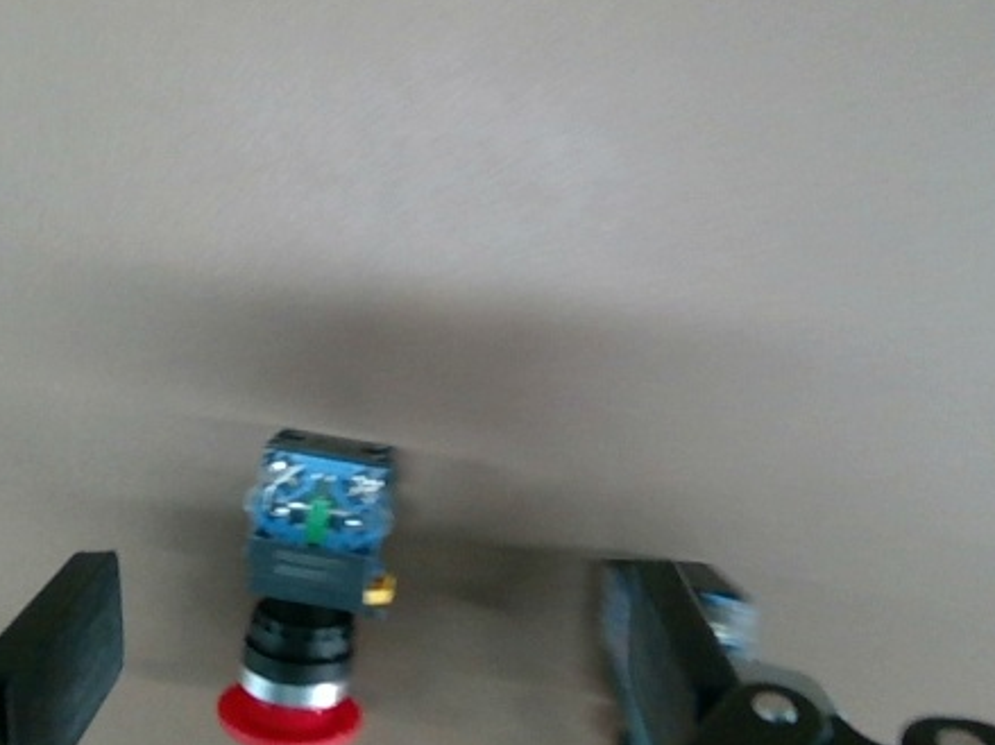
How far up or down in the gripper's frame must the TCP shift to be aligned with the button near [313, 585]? 1.2 in down
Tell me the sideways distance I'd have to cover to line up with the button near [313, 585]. 0.8 in to the left
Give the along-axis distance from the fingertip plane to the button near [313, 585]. Approximately 2.3 in
